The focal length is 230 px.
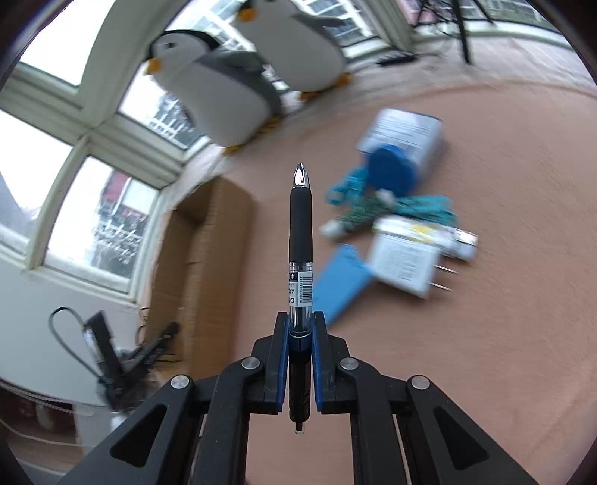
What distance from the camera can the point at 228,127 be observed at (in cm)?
36.1

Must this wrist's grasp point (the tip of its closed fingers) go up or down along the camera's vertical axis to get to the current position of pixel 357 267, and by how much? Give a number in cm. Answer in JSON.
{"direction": "up", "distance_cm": 3.0}

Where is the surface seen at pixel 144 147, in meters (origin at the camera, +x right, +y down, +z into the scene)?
(-0.474, -0.340, 0.523)

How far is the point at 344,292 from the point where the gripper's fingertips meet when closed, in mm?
56

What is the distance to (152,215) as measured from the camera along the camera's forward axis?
61.6cm

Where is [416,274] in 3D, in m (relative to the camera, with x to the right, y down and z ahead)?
(0.078, 0.010, 0.140)

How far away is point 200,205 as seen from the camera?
1.124 feet

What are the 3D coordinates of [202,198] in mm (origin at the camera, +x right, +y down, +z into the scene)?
(-151, -94, 325)

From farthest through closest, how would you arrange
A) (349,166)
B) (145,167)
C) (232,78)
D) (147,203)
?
1. (147,203)
2. (145,167)
3. (232,78)
4. (349,166)

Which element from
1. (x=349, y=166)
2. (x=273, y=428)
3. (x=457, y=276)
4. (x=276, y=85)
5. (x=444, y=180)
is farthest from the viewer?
(x=276, y=85)

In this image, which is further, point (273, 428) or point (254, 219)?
point (254, 219)

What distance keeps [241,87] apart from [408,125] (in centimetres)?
28.7

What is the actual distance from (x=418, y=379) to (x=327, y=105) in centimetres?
36.4

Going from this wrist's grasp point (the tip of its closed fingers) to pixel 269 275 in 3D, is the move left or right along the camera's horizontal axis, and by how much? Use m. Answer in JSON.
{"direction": "left", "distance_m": 0.035}

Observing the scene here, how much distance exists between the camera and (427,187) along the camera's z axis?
17.3 centimetres

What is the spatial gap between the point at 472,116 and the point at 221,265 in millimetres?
324

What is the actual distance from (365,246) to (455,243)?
0.260 feet

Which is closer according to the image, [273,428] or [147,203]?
[273,428]

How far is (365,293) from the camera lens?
0.182 m

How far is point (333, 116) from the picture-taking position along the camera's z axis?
27.9 centimetres

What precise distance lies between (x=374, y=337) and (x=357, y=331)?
16 mm

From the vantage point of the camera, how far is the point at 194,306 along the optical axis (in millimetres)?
211

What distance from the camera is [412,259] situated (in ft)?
0.474

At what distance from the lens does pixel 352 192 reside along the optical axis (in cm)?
20.4

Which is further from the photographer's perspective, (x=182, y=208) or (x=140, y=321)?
(x=140, y=321)

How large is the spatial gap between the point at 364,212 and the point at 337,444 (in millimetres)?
202

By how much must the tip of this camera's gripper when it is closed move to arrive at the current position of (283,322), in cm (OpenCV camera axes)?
(-0.9, -0.6, -2.3)
